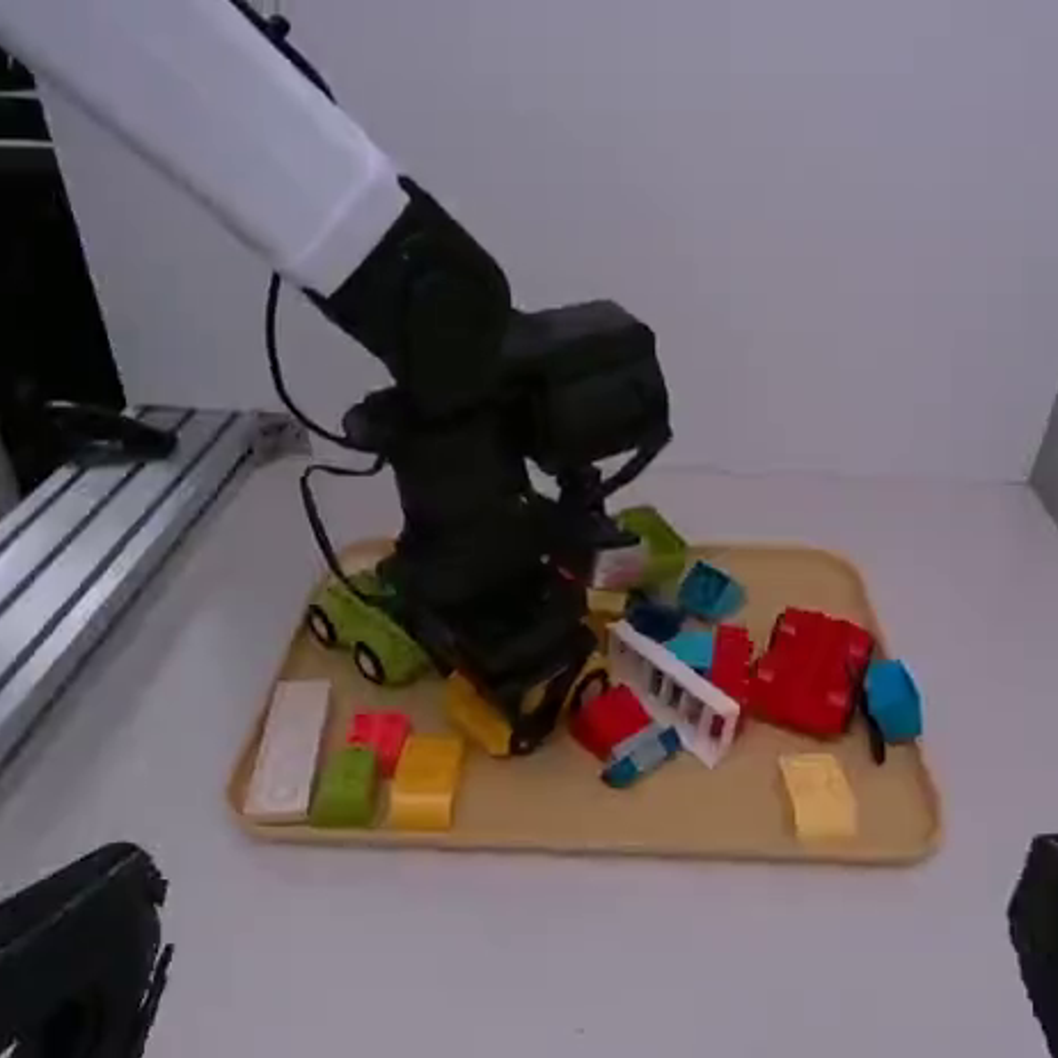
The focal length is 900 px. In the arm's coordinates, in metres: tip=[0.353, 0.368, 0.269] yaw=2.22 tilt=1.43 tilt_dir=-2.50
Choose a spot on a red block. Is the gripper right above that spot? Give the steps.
Red block: pixel (612, 720)
Spot straight below the gripper: below the image
Gap right in the image ≈ 0.019 m
Gap up in the image ≈ 0.306 m
Image right, in the arm's axes = (cos(yaw), sin(yaw)) = (cos(2.22), sin(2.22)) = (-0.605, 0.797)
Image up, in the arm's axes = (-sin(yaw), cos(yaw)) = (-0.797, -0.605)
Move = gap right · image right + gap up · image up = 0.019 · (-0.605, 0.797) + 0.306 · (-0.797, -0.605) = (-0.255, -0.170) m
Goal = tip + move = (0.353, 0.368) + (-0.255, -0.170) = (0.098, 0.198) m
Distance to move = √((-0.255)² + (-0.170)²) = 0.306 m
Lined up (within 0.02 m)? 0.306 ≥ 0.02, so no
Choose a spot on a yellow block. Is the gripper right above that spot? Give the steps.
Yellow block: pixel (820, 795)
Spot straight below the gripper: below the image
Gap right in the image ≈ 0.126 m
Gap up in the image ≈ 0.261 m
Image right, in the arm's axes = (cos(yaw), sin(yaw)) = (cos(2.22), sin(2.22)) = (-0.605, 0.797)
Image up, in the arm's axes = (-sin(yaw), cos(yaw)) = (-0.797, -0.605)
Move = gap right · image right + gap up · image up = 0.126 · (-0.605, 0.797) + 0.261 · (-0.797, -0.605) = (-0.284, -0.057) m
Goal = tip + move = (0.353, 0.368) + (-0.284, -0.057) = (0.069, 0.311) m
Distance to move = √((-0.284)² + (-0.057)²) = 0.290 m
Lined up (within 0.02 m)? 0.290 ≥ 0.02, so no
